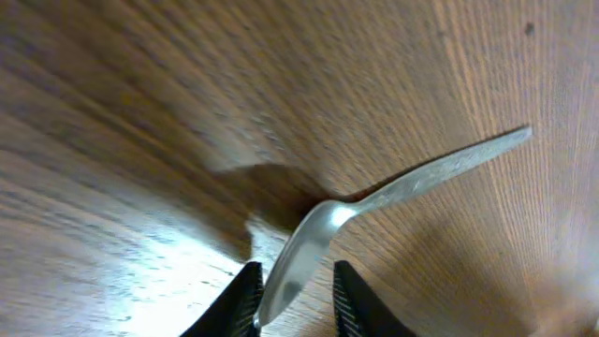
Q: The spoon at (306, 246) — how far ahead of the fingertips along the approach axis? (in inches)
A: around 0.5 inches
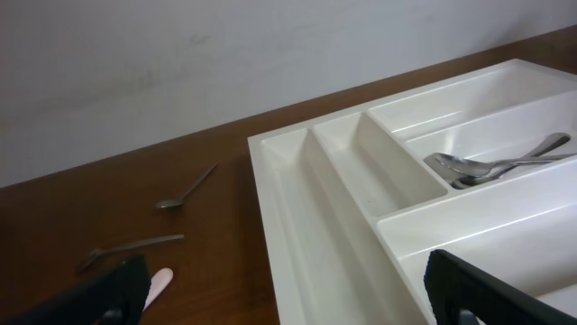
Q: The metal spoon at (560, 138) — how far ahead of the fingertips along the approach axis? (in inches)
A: around 10.4 inches
